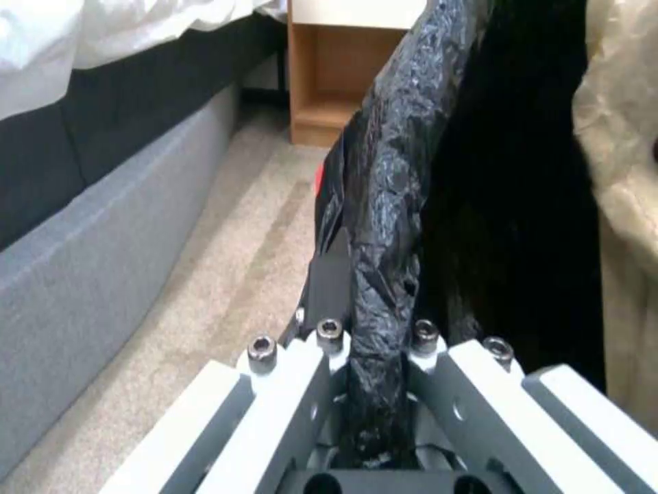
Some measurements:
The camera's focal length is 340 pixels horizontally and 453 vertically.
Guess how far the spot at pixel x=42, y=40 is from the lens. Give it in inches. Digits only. 12.2
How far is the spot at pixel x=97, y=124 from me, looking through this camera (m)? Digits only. 0.443
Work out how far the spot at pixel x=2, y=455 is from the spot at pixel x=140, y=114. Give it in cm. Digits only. 36.8
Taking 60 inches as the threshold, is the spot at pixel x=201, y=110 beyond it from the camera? No.
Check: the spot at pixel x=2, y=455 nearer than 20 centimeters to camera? No.
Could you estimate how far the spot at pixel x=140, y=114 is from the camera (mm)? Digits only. 521
